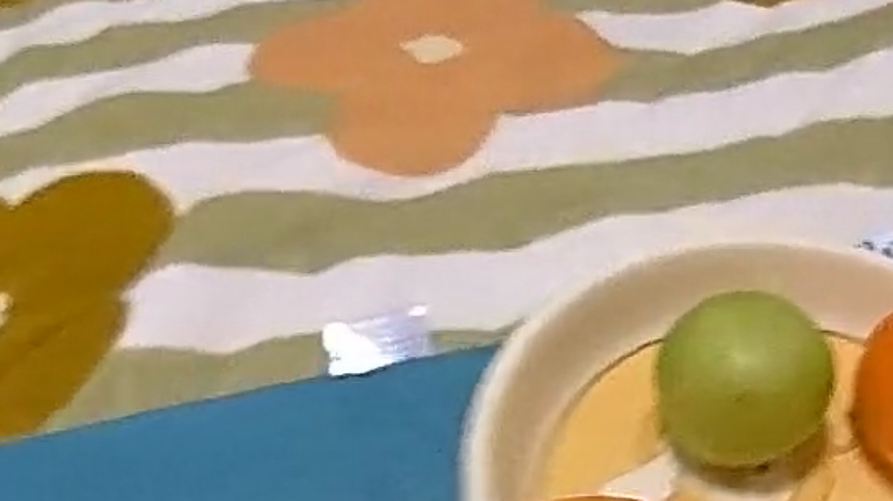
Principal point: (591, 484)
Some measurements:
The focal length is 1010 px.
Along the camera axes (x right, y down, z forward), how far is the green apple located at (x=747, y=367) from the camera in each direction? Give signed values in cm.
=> (4.4, -0.6, 28.2)
